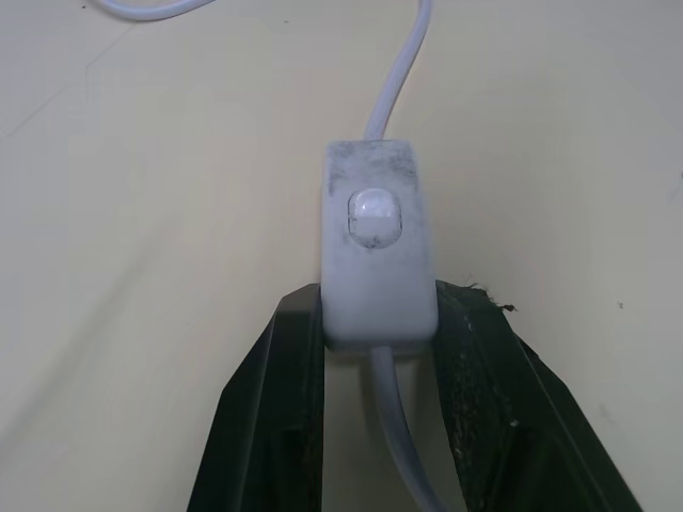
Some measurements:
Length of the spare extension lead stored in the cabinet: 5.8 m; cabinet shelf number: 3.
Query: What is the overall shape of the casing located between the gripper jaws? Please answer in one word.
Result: Rectangular
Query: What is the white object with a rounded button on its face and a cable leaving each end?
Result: It is an inline cord switch.
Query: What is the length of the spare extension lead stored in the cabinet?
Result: 5.8 m
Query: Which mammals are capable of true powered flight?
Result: Bats are the only mammals capable of true powered flight.
Query: Is the point at (315, 329) set back farther from the camera than the point at (360, 418)?
Result: no
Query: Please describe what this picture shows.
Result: The picture shows two dark gripper jaws on either side of a white inline switch with a cable, above a pale, lightly marked surface.
Query: Please estimate how far the point at (315, 329) lies from the small white switch near (376, 257). No need to be exact. Tell me briefly.
Result: The distance is about 21 mm.
